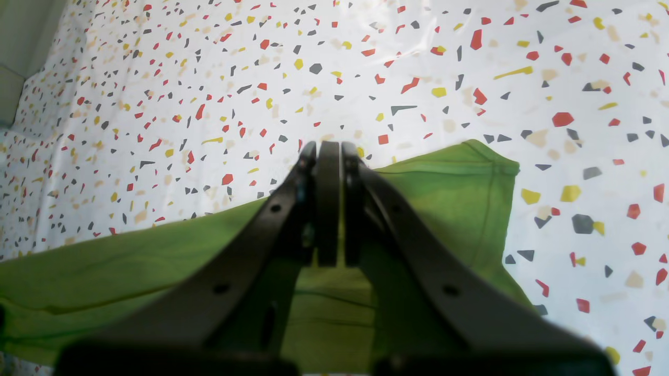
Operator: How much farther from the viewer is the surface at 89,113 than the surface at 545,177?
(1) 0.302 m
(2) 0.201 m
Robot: 2
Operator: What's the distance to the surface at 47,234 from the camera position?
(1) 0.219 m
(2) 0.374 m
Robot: 2
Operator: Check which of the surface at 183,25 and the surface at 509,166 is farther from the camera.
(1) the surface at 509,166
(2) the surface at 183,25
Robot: 2
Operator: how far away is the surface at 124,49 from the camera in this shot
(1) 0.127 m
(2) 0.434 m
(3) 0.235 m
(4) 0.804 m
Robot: 2
